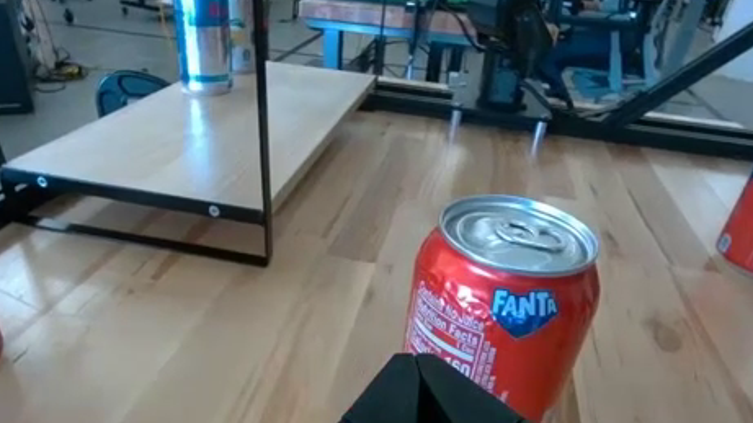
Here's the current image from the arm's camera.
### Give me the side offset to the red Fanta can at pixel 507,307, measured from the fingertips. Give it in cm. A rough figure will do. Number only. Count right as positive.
+3

